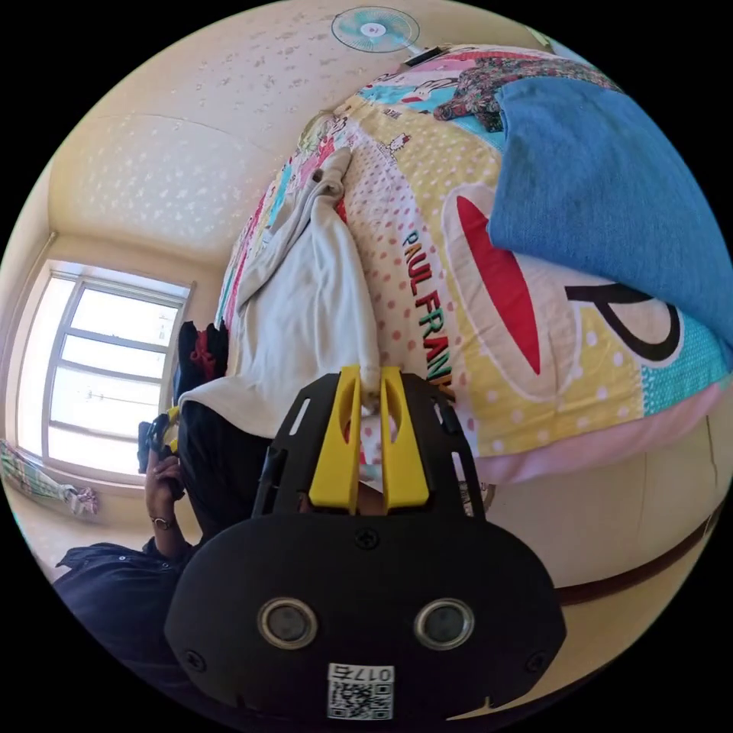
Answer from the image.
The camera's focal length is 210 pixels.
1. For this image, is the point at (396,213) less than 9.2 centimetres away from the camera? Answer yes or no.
no
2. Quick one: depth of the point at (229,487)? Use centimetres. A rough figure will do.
The point at (229,487) sits about 23 centimetres away.
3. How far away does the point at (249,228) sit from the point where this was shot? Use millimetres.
1007 millimetres, roughly.
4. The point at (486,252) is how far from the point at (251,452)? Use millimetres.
It comes to 330 millimetres.
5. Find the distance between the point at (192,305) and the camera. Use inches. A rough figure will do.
Its depth is about 56 inches.
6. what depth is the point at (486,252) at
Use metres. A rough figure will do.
Close to 0.12 metres.
